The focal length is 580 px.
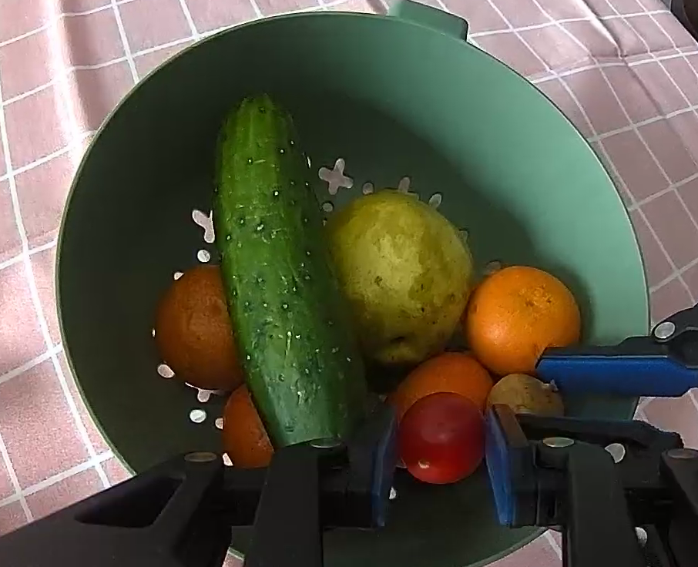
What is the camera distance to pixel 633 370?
15.6 cm

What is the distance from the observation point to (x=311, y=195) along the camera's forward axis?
194 millimetres

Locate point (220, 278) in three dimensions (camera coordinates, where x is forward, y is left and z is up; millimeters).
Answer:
(186, 42, 2)

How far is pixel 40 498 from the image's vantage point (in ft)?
0.638

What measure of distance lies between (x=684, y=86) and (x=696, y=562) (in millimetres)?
398

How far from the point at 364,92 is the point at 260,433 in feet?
0.464

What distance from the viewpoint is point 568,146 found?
0.678 ft

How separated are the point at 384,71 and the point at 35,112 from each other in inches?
6.98

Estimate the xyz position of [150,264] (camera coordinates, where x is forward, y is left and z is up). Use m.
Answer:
(0.208, 0.075, 0.007)

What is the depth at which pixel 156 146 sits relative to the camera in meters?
0.194

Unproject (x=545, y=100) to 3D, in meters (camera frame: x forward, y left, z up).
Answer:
(0.204, -0.074, 0.071)

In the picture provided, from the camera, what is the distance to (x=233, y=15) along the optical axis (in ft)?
0.969

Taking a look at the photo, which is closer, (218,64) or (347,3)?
(218,64)

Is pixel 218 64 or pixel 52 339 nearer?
pixel 218 64

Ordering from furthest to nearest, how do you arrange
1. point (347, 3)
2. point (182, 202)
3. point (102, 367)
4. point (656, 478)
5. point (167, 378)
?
point (347, 3), point (182, 202), point (167, 378), point (102, 367), point (656, 478)

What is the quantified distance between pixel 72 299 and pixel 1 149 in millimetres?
147

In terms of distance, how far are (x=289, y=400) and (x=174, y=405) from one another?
0.061 metres

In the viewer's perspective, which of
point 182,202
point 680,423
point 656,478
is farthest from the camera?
point 680,423

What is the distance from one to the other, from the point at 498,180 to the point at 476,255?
3.8 cm

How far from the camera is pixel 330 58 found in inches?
8.49

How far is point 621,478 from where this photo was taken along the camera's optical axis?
8.0cm

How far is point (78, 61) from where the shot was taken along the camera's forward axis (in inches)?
10.39

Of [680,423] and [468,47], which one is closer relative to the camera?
[468,47]
